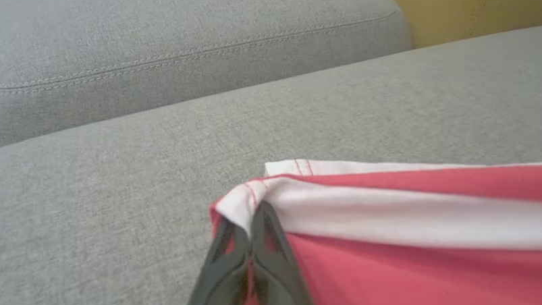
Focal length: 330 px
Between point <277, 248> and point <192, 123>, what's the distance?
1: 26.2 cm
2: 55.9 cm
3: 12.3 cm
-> 3: 12.3 cm
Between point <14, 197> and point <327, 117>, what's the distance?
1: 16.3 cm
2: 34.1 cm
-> 1: 16.3 cm
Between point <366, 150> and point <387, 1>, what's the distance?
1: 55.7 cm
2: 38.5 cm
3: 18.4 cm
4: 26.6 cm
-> 2: 38.5 cm
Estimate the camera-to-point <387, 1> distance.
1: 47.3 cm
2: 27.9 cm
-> 1: 47.3 cm
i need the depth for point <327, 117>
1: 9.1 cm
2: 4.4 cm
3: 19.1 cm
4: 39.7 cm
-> 3: 19.1 cm
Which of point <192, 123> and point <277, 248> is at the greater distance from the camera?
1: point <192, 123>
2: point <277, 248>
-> 1: point <192, 123>
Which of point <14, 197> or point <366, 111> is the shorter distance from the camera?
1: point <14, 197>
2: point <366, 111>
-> 1: point <14, 197>
